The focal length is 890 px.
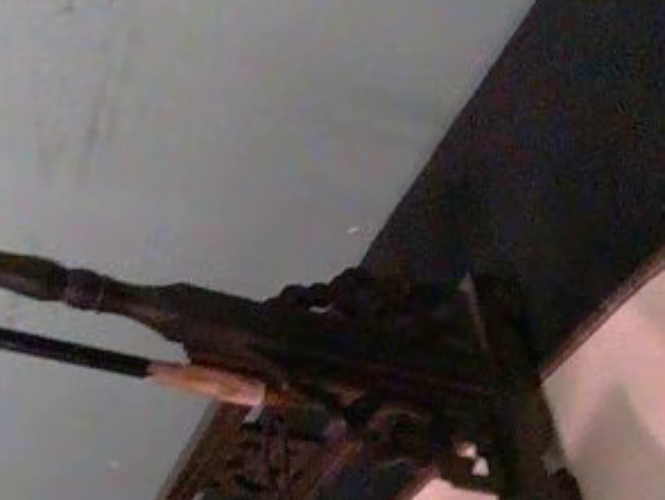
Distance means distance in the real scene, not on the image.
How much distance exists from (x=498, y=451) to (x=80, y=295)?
140mm

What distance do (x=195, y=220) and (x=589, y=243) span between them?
22.3cm

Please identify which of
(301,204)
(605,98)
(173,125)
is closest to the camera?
(605,98)

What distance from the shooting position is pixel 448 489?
0.357m

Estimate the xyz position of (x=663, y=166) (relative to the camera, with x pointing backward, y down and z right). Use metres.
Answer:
(-0.289, -0.026, 0.103)

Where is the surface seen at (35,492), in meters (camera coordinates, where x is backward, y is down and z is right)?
(-0.675, 0.190, -0.233)

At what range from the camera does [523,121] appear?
1.210 feet

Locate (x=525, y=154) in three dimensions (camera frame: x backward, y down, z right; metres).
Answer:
(-0.362, -0.038, 0.076)

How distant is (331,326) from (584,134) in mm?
119

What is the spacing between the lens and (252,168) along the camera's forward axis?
445 millimetres

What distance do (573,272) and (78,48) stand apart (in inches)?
8.93

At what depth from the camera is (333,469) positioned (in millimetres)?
337

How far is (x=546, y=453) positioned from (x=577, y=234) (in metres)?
0.078

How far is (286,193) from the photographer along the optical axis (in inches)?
18.14

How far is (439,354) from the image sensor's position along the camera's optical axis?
0.992 feet

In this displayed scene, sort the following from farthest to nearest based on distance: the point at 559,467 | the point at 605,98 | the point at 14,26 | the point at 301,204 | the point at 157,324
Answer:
1. the point at 301,204
2. the point at 14,26
3. the point at 605,98
4. the point at 559,467
5. the point at 157,324

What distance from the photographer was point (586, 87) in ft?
1.092

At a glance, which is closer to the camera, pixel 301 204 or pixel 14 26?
pixel 14 26

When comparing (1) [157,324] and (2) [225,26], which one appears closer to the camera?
(1) [157,324]

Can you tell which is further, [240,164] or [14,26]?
[240,164]

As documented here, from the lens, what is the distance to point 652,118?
29.8 cm

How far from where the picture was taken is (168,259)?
1.608 ft

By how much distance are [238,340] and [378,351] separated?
4.8 cm
